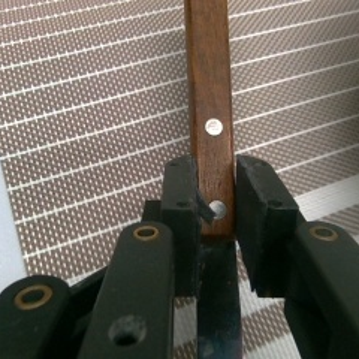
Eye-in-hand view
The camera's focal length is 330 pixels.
### I need to know: is the spot at pixel column 81, row 112 over 200mm from the camera?
No

### Give me the range from the camera to the brown wooden handle at pixel column 210, row 90. A rough figure will do.
About 101mm

### Depth to the striped placemat at pixel column 90, row 112, please. A rough figure will do.
About 133mm

### camera to the spot at pixel column 244, row 104 distance pls
A rough figure will do.
About 141mm

### Depth comparison between the spot at pixel column 244, row 173 and the spot at pixel column 43, row 231: which is farther?
The spot at pixel column 43, row 231

### Report the depth value at the spot at pixel column 253, row 21. A rough figure will do.
About 154mm

